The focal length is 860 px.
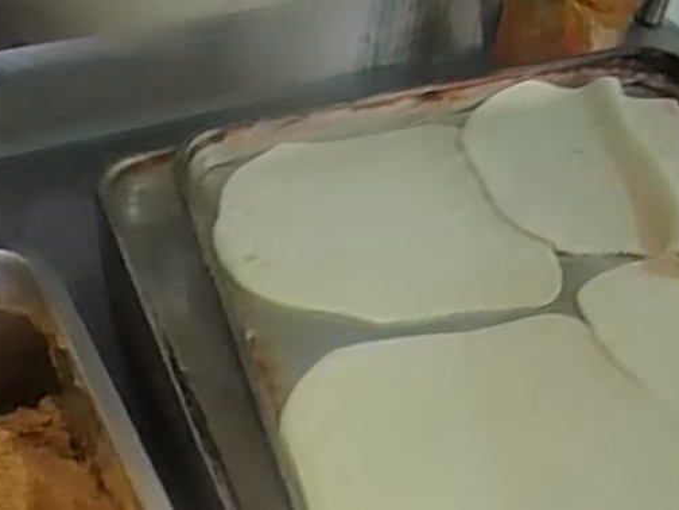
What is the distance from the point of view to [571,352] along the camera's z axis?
477mm

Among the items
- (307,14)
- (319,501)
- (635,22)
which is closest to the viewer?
(319,501)

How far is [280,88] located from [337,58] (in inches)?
3.36

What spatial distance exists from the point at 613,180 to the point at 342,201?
18.3cm

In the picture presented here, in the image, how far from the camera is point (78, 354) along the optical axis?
1.586 feet

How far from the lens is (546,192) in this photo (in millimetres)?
571

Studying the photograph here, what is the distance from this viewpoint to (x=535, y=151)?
59.7 centimetres

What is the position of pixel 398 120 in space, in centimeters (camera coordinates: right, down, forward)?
(4.2, -9.6, 62.1)

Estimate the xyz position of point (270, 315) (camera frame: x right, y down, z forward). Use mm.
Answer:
(-40, 35, 499)

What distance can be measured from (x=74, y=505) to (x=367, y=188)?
0.26 metres

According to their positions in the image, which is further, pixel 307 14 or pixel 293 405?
pixel 307 14

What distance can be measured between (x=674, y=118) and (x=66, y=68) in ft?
1.81

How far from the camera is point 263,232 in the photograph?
0.54m

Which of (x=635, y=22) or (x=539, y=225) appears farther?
(x=635, y=22)

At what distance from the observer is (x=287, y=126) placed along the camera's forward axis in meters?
0.61

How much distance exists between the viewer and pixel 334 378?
46.5 cm

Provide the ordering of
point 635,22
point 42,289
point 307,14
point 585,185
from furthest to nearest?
point 635,22
point 307,14
point 585,185
point 42,289

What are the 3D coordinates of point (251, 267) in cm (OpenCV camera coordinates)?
(-5.3, 0.8, 52.4)

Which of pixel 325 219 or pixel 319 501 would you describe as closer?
pixel 319 501

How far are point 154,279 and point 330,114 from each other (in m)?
0.18

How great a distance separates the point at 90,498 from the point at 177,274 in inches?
5.63

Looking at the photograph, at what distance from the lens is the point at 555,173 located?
0.58 meters

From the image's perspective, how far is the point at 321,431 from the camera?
43.6 cm
